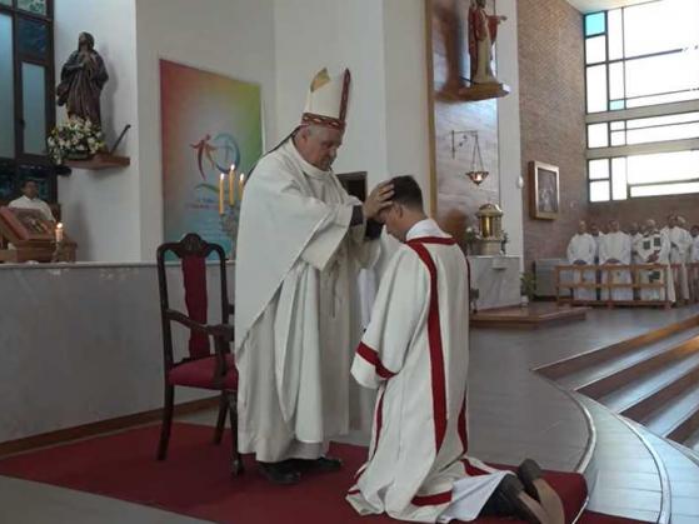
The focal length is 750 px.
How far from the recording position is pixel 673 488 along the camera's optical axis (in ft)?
10.8

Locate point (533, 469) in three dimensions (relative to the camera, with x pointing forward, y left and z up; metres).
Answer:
(2.55, -0.63, -0.71)

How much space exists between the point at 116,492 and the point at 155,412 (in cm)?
157

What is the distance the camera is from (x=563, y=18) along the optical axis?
17.8 meters

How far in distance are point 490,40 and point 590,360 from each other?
6928 mm

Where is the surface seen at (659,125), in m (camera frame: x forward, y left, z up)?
(18.44, -7.64, 3.36)

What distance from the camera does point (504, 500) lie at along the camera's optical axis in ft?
8.16

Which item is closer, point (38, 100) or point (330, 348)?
point (330, 348)

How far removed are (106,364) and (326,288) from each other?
1814 mm

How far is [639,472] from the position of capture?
3412mm

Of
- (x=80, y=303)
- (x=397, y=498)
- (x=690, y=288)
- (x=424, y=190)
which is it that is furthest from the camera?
(x=690, y=288)

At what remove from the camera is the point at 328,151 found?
319cm

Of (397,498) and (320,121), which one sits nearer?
(397,498)

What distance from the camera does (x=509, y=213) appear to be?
45.3ft

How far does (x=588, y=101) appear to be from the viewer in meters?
19.2

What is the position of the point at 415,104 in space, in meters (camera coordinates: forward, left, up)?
(10.89, -0.97, 2.30)

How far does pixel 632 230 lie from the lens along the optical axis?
14.6m

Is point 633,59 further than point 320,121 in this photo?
Yes

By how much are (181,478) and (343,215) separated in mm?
1349

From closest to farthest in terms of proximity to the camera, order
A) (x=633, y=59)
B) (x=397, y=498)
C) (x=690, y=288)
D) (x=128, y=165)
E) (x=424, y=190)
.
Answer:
(x=397, y=498), (x=128, y=165), (x=424, y=190), (x=690, y=288), (x=633, y=59)

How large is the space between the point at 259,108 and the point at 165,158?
1.82 metres

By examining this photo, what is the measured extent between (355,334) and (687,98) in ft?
57.2

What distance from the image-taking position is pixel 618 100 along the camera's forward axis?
1888 centimetres
